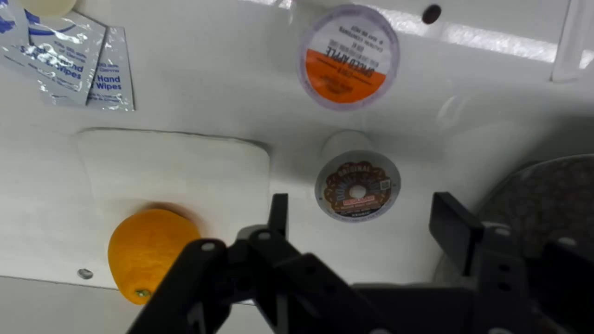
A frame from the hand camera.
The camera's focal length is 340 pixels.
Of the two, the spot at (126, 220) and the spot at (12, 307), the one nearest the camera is the spot at (126, 220).
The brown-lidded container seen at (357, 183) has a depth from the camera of 19.4 centimetres.
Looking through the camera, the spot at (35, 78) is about 21.1 centimetres away.
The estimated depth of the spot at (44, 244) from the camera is 28.0 centimetres.
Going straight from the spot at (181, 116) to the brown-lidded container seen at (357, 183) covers 12.3 centimetres.
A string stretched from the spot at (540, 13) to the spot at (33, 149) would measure 33.4 centimetres.
